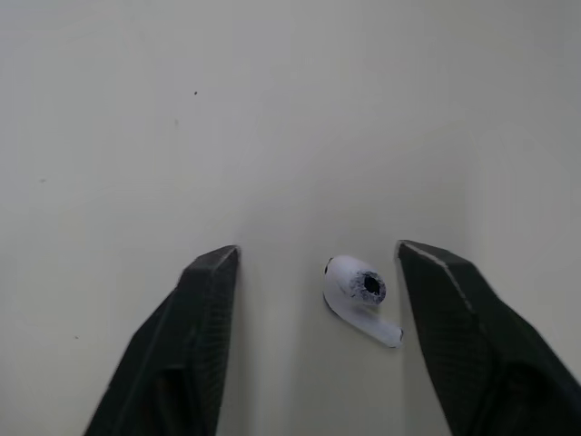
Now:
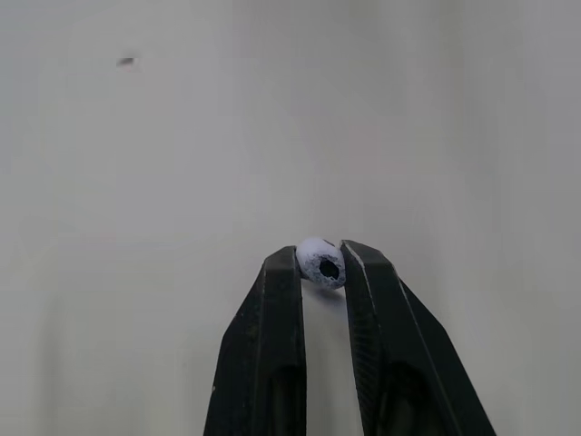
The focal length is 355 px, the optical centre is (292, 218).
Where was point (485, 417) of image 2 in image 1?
on the gripper
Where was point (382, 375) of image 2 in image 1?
on the gripper
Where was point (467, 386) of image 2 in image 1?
on the gripper
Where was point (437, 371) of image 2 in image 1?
on the gripper
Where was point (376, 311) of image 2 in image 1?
on the gripper
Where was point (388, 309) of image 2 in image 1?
on the gripper
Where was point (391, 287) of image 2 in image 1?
on the gripper
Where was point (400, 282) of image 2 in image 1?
on the gripper
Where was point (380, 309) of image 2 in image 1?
on the gripper
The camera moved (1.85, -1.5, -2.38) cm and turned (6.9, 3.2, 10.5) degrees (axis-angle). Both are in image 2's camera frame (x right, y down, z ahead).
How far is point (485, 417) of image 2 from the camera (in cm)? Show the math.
In image 1: it moves with the camera, so can't triangulate
Depth by eye ≈ 5.4 cm
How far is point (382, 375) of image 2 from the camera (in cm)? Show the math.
In image 1: it moves with the camera, so can't triangulate
Depth by eye ≈ 6.2 cm
